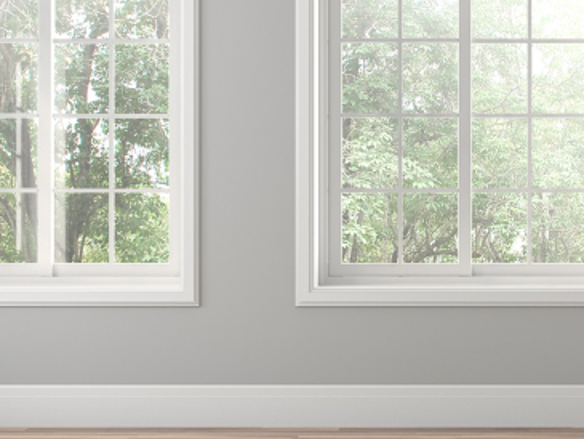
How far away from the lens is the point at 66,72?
201 inches

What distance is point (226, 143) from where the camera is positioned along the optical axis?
15.7 feet

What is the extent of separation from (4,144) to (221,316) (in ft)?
4.44

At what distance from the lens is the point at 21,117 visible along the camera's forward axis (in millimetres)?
5145

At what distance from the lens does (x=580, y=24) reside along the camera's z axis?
4693mm

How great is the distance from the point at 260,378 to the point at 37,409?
1.00 metres

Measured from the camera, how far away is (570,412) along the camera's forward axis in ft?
14.8

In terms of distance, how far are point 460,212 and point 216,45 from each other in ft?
4.42

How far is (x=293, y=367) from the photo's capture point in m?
4.76

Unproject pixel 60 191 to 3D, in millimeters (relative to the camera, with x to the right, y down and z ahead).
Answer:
(-1070, -136, 5127)

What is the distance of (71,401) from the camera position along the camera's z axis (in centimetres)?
491

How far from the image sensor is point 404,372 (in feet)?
15.3

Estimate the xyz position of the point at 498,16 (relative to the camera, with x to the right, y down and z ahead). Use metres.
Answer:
(0.97, -0.95, 4.76)

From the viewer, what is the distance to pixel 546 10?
15.5 ft

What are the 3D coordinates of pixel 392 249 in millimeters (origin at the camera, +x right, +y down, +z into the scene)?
(479, 140, 4880)

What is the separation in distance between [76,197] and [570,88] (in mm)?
2399

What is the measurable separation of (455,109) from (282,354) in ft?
4.54

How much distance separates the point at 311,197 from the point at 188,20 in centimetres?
97
